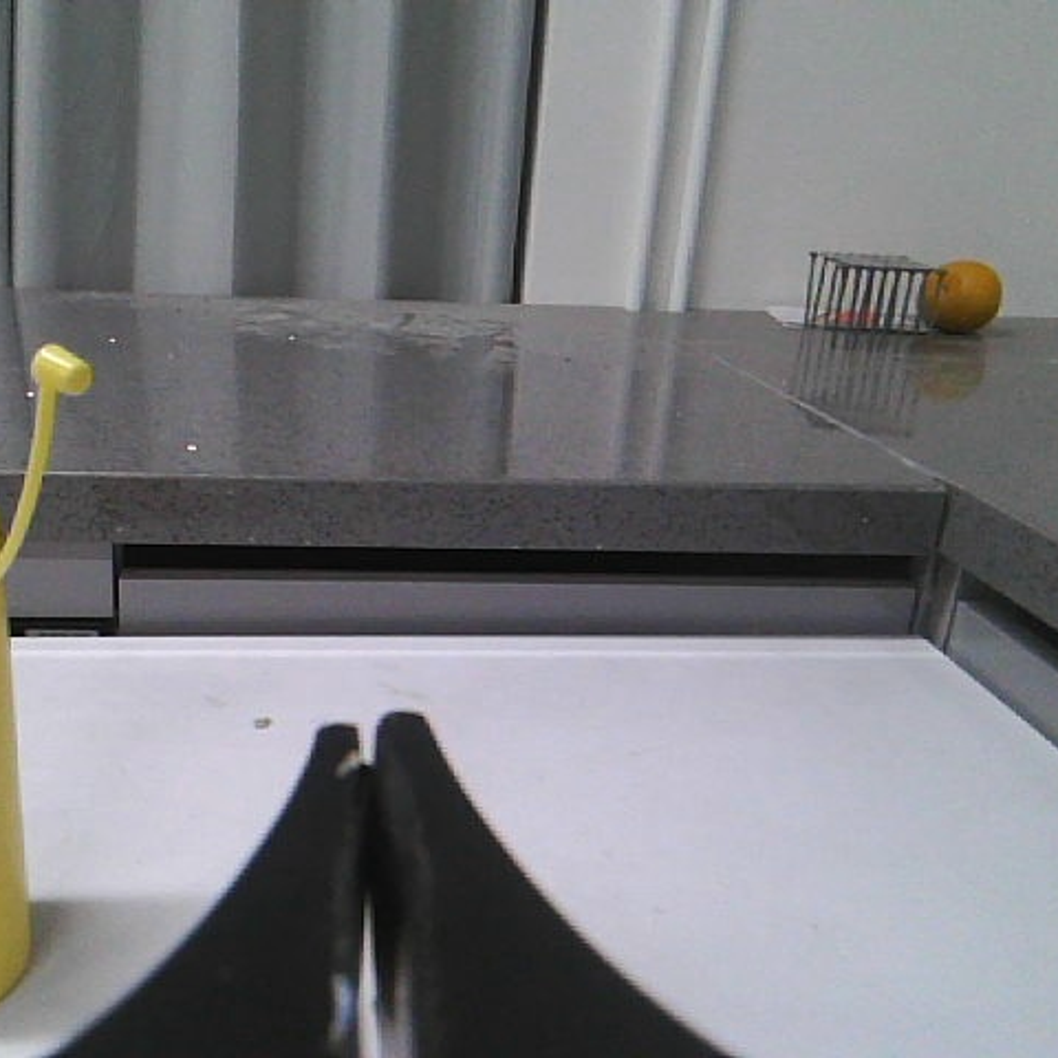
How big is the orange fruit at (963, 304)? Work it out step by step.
Actual span ≈ 6.9 cm
Opposite edges: (963, 261), (963, 333)
Span in the image = 333 − 261 = 72 px
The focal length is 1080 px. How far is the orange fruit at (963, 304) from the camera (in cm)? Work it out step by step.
Distance = focal length × actual span ÷ span in the image = 1080 × 6.9 ÷ 72 = 103.5 cm
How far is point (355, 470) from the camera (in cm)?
59.0
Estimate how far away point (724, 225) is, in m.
1.157
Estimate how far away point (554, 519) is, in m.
0.587
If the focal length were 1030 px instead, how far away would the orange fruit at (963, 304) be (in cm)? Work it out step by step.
Distance = focal length × actual span ÷ span in the image = 1030 × 6.9 ÷ 72 = 98.7 cm
